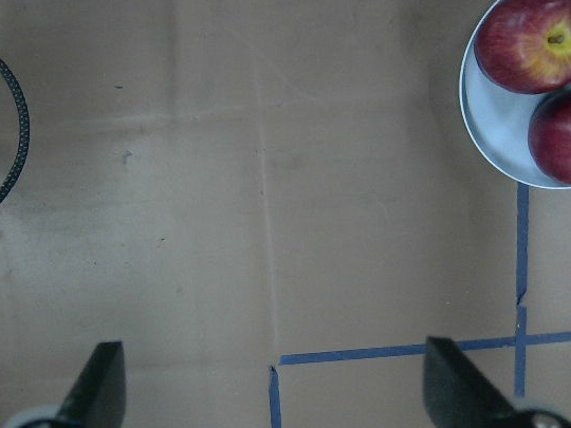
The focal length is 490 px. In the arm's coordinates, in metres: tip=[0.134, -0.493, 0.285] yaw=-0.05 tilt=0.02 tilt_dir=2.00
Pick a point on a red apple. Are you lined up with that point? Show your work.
Red apple: pixel (522, 41)
Spot straight below the gripper: (251, 207)
Error right in the picture ≈ 0.198 m
Error up in the picture ≈ 0.131 m
Picture right, in the arm's axes = (cos(yaw), sin(yaw)) = (cos(-0.05), sin(-0.05)) = (0.999, -0.050)
Picture up, in the arm's axes = (-sin(yaw), cos(yaw)) = (0.050, 0.999)
Move = error right · picture right + error up · picture up = 0.198 · (0.999, -0.050) + 0.131 · (0.050, 0.999) = (0.204, 0.121) m
Target = tip + move = (0.134, -0.493) + (0.204, 0.121) = (0.338, -0.372) m
Distance to move = √(0.204² + 0.121²) = 0.237 m
Lined up (within 0.02 m)? 0.237 ≥ 0.02, so no
